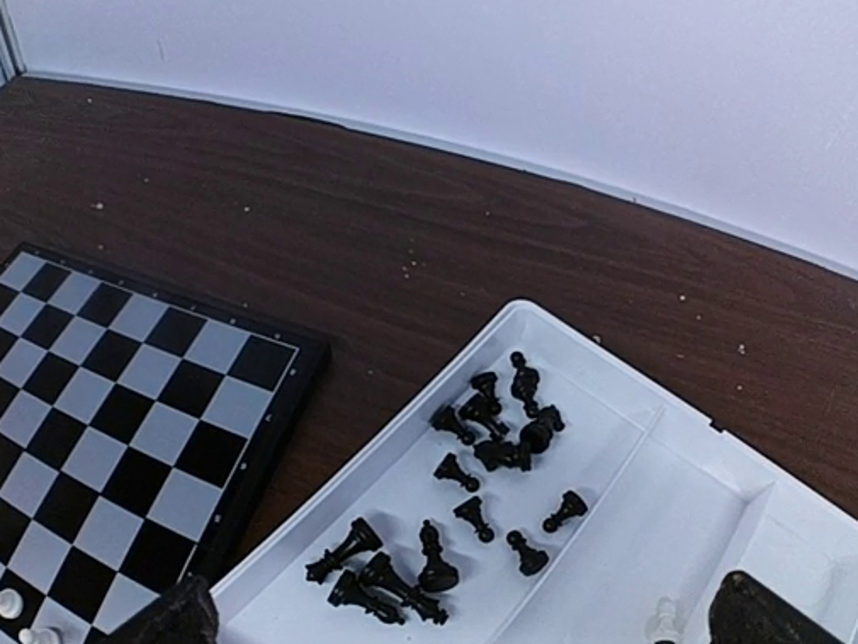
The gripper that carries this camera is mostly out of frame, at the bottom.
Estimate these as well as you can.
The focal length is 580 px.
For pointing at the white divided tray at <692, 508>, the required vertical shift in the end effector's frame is down.
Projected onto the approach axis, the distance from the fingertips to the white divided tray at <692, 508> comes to 16.6 cm.
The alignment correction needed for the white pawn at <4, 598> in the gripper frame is 23.1 cm to the left and 12.8 cm down.
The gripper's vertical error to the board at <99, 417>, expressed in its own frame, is 8.4 cm down.
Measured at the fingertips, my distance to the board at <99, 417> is 28.3 cm.
